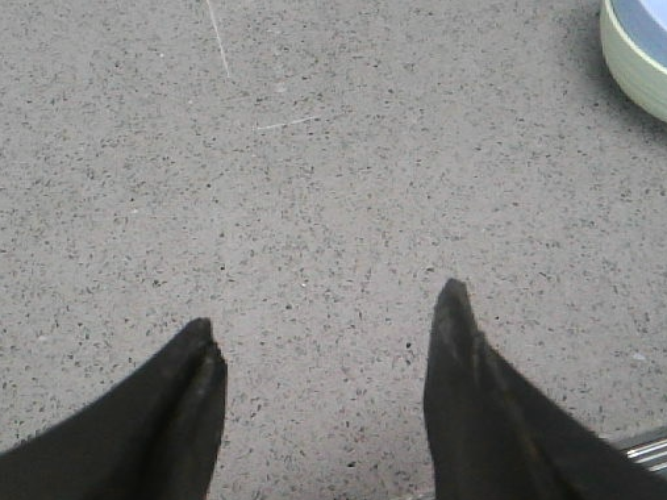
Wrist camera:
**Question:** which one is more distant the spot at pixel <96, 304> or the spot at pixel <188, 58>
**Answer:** The more distant is the spot at pixel <188, 58>.

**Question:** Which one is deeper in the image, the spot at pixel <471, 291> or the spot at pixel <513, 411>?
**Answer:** The spot at pixel <471, 291> is further.

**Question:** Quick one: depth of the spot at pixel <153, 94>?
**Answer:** 0.382 meters from the camera.

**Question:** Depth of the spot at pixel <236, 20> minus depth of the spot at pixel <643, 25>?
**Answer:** The gap is 0.106 meters.

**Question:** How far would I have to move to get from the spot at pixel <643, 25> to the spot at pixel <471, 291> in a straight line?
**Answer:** Around 0.151 meters, point to point.

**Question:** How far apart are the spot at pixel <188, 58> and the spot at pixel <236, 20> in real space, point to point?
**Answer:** Roughly 0.043 meters.

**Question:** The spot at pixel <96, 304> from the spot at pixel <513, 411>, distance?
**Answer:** Somewhere around 0.268 meters.

